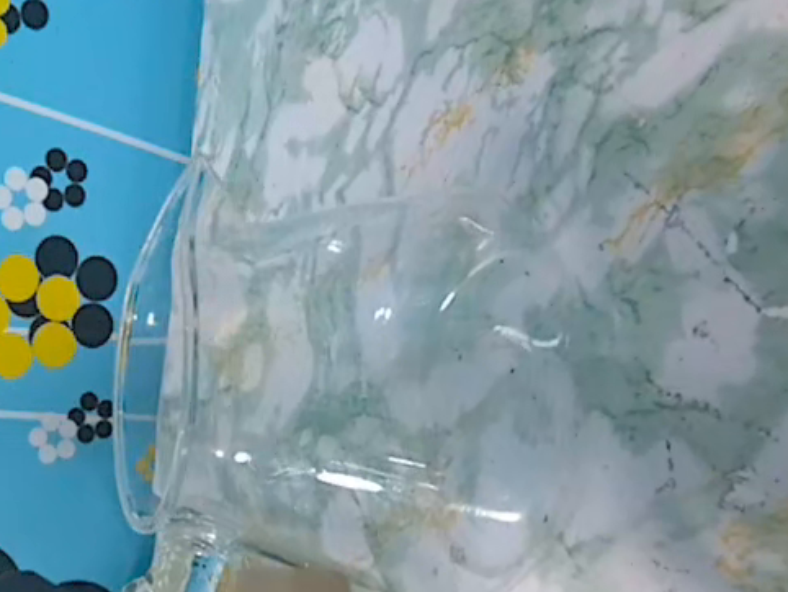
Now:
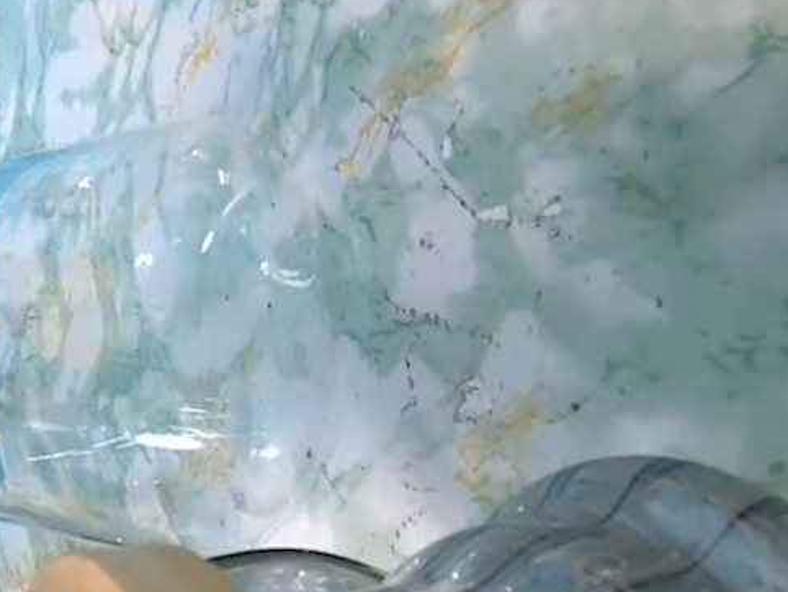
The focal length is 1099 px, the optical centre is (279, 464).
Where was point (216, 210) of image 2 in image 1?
[462, 273]
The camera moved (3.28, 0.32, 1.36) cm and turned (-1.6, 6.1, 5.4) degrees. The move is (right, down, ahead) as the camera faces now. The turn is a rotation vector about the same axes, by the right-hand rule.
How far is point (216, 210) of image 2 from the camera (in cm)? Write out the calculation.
Match in image 1: (462, 273)
Lens distortion: small, but non-square pixels can throw off triangulation
Estimated depth ≈ 33.7 cm
